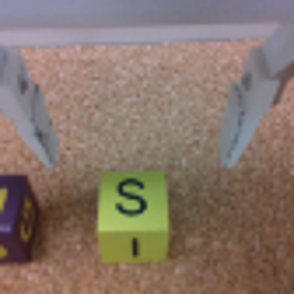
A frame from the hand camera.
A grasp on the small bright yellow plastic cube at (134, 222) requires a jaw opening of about 3.2 cm.
